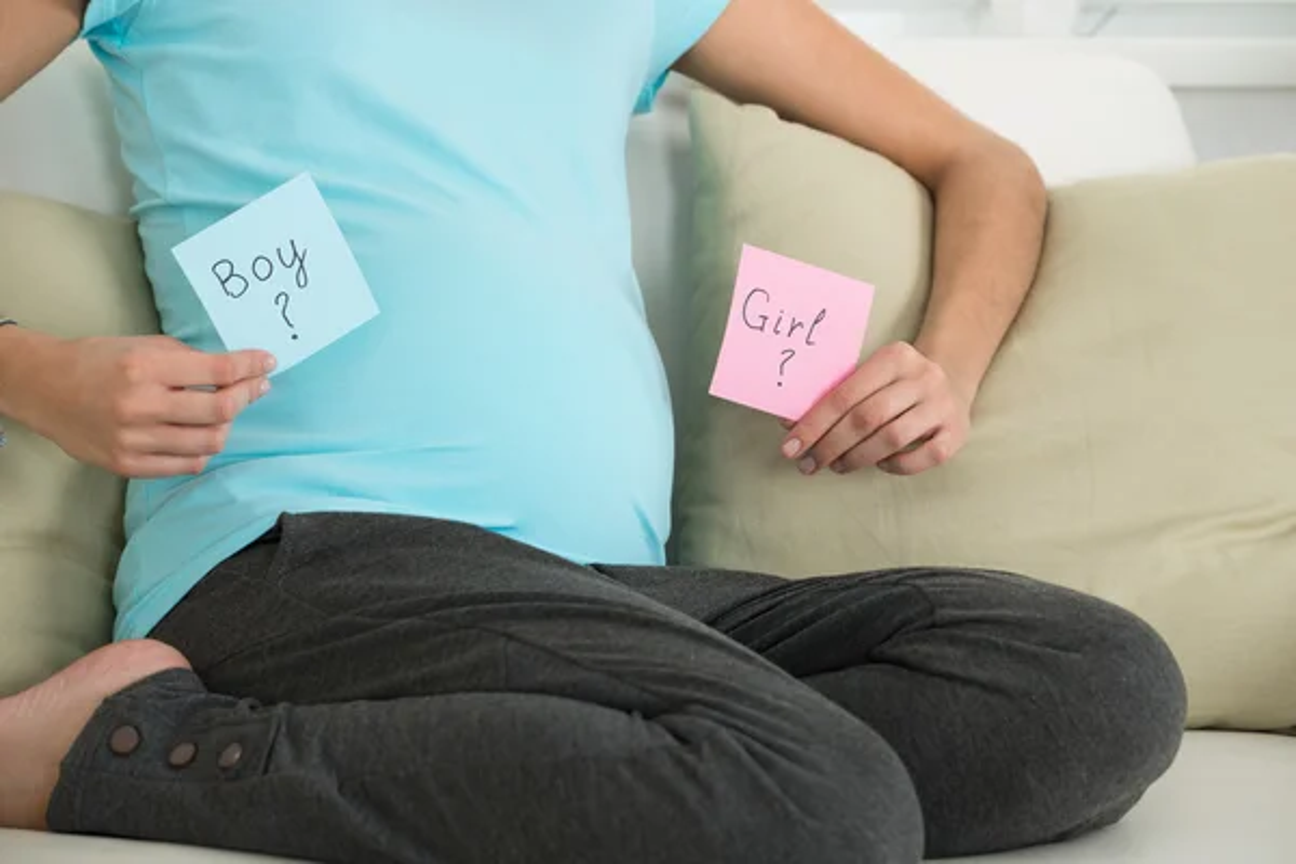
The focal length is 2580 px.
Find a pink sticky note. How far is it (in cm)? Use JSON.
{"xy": [789, 333], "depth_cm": 134.2}
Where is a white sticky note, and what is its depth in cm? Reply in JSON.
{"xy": [279, 275], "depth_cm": 122.7}
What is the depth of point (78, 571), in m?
1.293
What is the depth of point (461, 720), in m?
1.076
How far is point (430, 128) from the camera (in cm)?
133.4
